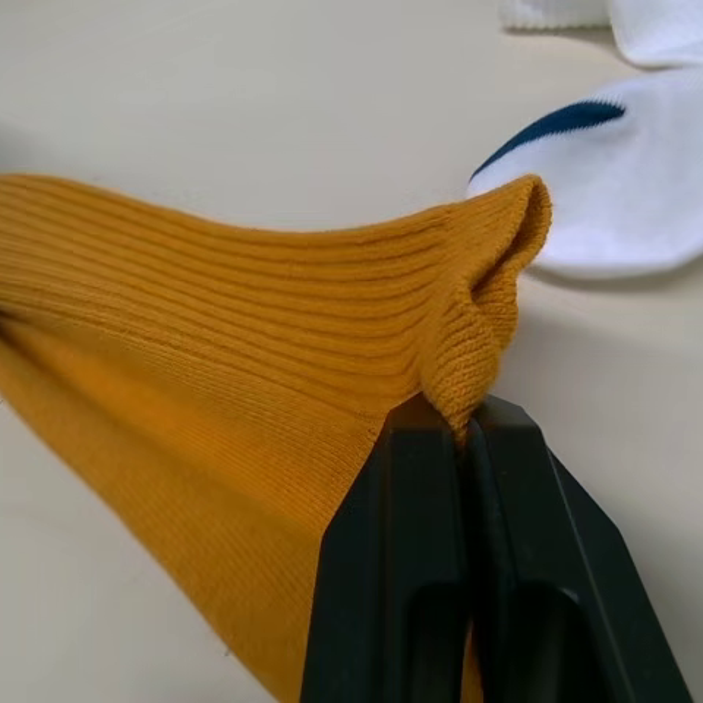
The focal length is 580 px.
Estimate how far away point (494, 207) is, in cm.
10.0
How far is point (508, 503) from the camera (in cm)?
6.4
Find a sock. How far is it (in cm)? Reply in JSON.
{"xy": [214, 369], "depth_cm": 13.0}
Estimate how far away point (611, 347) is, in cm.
14.1
